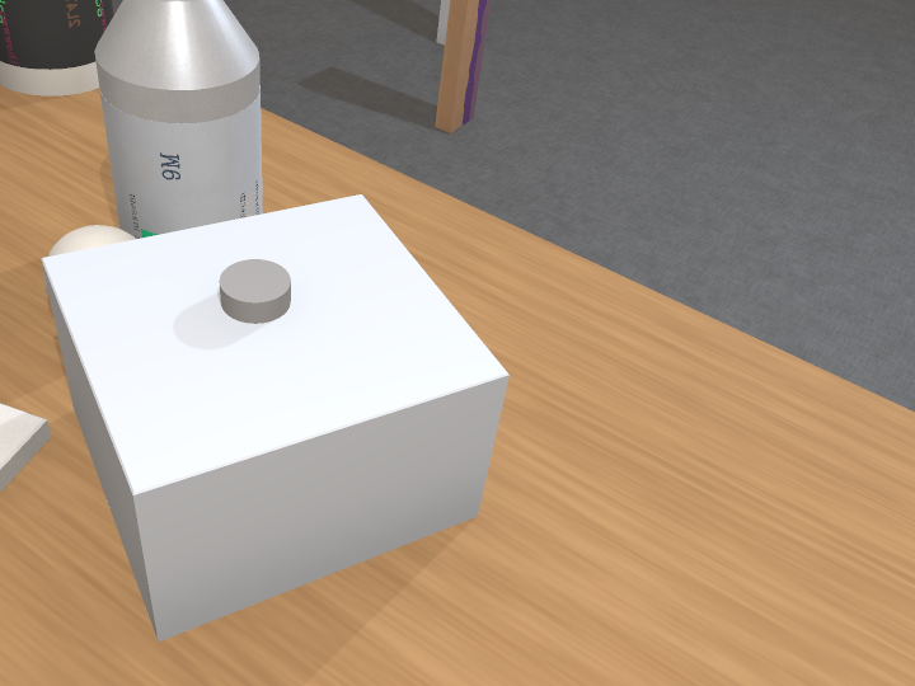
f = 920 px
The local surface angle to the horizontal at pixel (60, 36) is 90 degrees.
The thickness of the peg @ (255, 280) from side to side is 21 mm.
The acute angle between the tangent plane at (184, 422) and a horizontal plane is 0 degrees.
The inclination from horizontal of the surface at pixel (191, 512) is 90 degrees.
